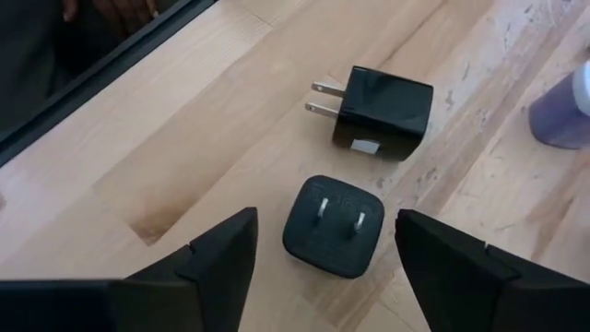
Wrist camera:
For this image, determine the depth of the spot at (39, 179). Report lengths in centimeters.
The depth is 15.3 centimeters.
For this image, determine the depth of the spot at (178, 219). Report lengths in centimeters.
The depth is 14.5 centimeters.
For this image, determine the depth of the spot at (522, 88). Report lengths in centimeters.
The depth is 17.0 centimeters.
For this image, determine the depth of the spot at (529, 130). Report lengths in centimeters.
The depth is 16.1 centimeters.
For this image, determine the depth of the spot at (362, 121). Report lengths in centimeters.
The depth is 12.9 centimeters.
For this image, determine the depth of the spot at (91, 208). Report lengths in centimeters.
The depth is 14.8 centimeters.
